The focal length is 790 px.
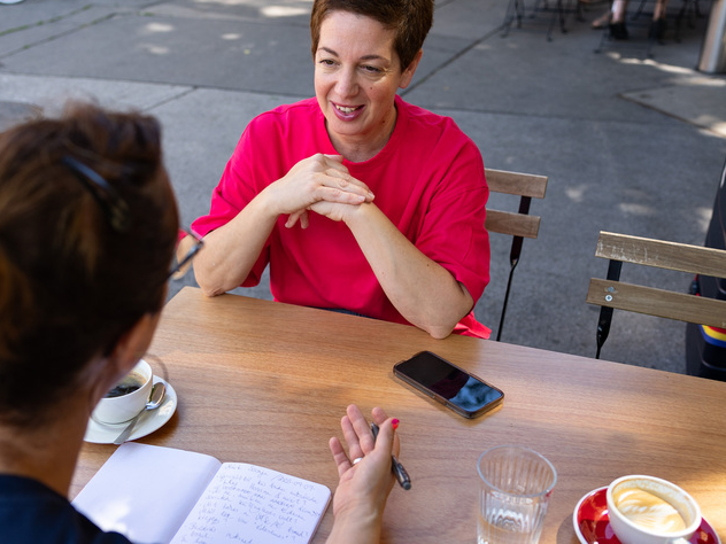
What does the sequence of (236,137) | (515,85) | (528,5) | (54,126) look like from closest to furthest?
(54,126), (236,137), (515,85), (528,5)

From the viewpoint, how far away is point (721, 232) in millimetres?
3654

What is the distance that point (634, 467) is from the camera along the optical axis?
1548 mm

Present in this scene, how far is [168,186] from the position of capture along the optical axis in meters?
0.97

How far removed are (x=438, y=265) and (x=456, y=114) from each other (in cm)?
445

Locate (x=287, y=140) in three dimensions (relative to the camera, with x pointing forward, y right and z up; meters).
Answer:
(2.24, -0.22, 0.37)

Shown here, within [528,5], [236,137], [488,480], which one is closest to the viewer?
[488,480]

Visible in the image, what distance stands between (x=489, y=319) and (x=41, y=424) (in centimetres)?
309

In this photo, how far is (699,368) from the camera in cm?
326

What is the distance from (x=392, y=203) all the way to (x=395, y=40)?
430 millimetres

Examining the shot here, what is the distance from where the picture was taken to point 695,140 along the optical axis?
19.0 feet

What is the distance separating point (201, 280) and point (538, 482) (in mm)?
1032

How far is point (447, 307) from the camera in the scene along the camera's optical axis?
1929 mm

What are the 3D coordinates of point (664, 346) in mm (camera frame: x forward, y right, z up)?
(3775, 1339, -336)

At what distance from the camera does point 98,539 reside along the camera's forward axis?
862 mm

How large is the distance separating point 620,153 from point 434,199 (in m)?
3.82

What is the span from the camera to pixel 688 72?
7.30 m

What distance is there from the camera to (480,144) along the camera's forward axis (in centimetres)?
570

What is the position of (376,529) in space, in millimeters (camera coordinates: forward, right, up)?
(1289, 19, -418)

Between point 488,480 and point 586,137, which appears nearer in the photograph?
point 488,480

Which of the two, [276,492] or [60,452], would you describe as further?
[276,492]

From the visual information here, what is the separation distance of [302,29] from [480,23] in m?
1.97
